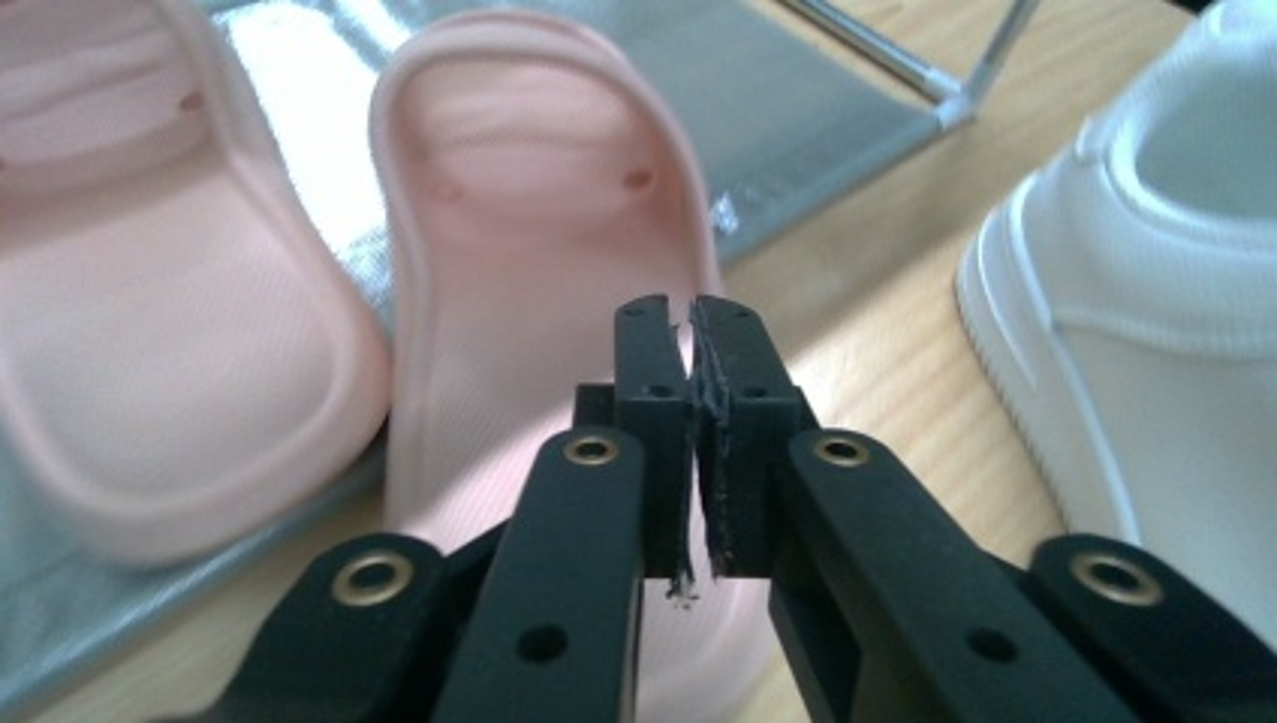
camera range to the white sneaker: 163 millimeters
